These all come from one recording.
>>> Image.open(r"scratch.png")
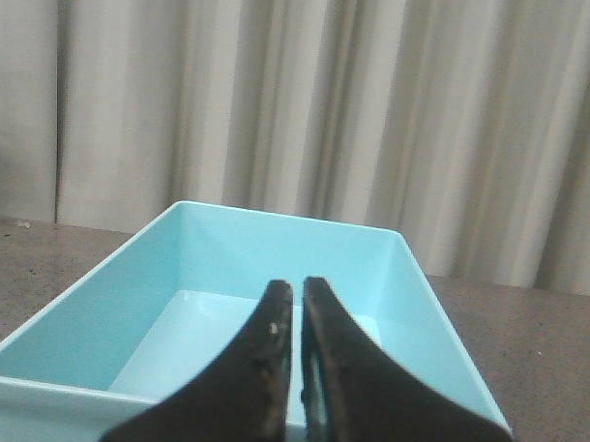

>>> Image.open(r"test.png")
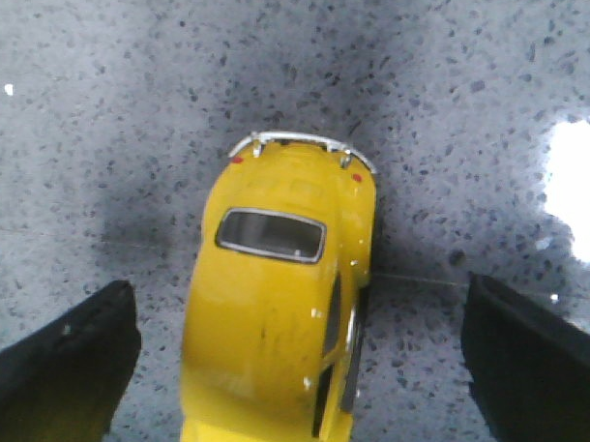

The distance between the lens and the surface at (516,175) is 120 millimetres.
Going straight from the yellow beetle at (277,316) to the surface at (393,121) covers 61 millimetres.
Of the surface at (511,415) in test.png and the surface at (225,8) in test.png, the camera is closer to the surface at (511,415) in test.png.
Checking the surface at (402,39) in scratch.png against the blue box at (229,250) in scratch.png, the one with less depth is the blue box at (229,250) in scratch.png.
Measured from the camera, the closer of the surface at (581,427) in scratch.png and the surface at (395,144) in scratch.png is the surface at (581,427) in scratch.png.
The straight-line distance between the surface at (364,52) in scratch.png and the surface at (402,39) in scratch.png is 53 millimetres.
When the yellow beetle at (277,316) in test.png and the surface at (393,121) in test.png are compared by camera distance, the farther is the surface at (393,121) in test.png.
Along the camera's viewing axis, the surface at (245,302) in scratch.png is 515 millimetres out.
